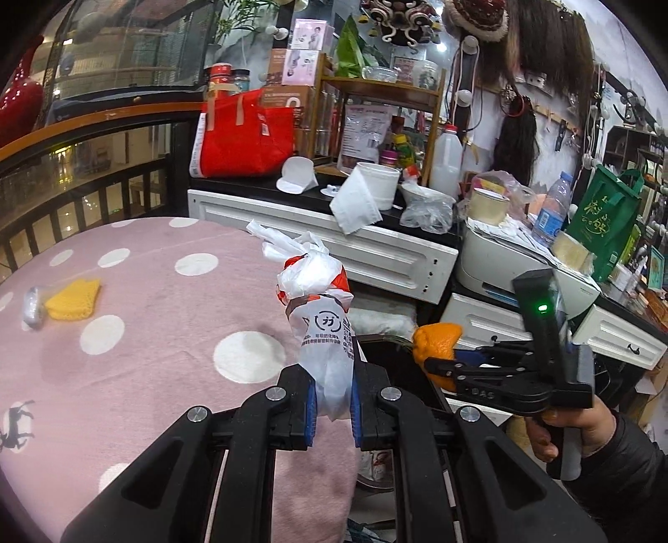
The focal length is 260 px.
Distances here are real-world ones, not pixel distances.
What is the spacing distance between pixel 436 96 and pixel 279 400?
2.344 feet

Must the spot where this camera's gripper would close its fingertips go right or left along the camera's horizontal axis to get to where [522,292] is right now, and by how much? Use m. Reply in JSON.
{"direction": "right", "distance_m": 0.137}

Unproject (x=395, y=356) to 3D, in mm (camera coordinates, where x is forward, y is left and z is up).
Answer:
(525, -129, -163)

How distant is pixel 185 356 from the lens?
0.709 feet

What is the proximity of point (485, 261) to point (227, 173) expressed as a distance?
0.704m

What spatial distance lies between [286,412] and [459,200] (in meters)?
0.763

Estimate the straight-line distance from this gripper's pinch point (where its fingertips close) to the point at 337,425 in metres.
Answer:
0.100

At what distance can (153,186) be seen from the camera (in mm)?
1058

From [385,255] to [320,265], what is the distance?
0.452 metres

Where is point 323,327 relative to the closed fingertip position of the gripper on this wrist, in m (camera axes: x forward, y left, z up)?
(-0.024, 0.005, 0.015)

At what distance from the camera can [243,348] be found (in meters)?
0.239

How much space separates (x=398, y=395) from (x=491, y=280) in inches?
21.11

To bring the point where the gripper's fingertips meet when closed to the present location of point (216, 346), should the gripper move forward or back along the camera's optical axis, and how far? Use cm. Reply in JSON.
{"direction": "forward", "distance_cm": 10.4}

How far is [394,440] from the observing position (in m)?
0.063

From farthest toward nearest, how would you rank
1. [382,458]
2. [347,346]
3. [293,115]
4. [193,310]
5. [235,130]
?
1. [293,115]
2. [235,130]
3. [382,458]
4. [193,310]
5. [347,346]

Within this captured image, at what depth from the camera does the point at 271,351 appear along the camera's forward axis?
0.243 m

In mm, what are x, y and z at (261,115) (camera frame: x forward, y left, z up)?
(564, 196, 442)

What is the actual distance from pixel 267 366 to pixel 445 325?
0.687 ft

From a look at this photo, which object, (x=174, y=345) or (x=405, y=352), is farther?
(x=405, y=352)

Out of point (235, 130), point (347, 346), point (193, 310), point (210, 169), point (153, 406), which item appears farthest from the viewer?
point (210, 169)

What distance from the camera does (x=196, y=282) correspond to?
0.318m

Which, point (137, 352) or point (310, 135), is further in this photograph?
point (310, 135)

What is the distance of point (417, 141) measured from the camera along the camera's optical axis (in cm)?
71.3

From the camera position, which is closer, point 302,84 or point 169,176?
point 302,84

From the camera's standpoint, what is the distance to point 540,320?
0.140 metres

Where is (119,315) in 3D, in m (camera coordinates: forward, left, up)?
(0.234, 0.269, -0.045)

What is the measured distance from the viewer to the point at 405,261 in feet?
1.848
